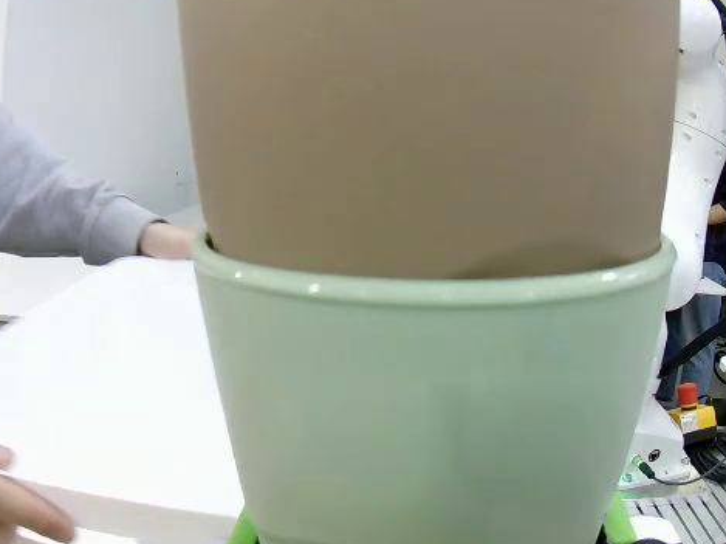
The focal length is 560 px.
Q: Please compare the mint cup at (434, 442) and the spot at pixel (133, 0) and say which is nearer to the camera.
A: The nearer to the camera, of the mint cup at (434, 442) and the spot at pixel (133, 0), is the mint cup at (434, 442).
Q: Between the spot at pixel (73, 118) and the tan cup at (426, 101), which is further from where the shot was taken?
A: Seen from the camera, of the tan cup at (426, 101) and the spot at pixel (73, 118) the further one is the spot at pixel (73, 118).
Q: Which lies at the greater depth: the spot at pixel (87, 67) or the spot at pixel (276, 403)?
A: Of the pair the spot at pixel (87, 67) and the spot at pixel (276, 403), the one farther out is the spot at pixel (87, 67).
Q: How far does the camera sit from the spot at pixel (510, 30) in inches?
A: The spot at pixel (510, 30) sits 2 in from the camera.
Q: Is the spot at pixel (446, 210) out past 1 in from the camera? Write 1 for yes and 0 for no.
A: 1
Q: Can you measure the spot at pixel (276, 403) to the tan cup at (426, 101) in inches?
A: The real-world distance between the spot at pixel (276, 403) and the tan cup at (426, 101) is approximately 2 in.
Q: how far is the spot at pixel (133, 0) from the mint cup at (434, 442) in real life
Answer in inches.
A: The distance separating the mint cup at (434, 442) and the spot at pixel (133, 0) is roughly 115 in.
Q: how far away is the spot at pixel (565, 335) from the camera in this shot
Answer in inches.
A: The image puts the spot at pixel (565, 335) at a depth of 3 in.
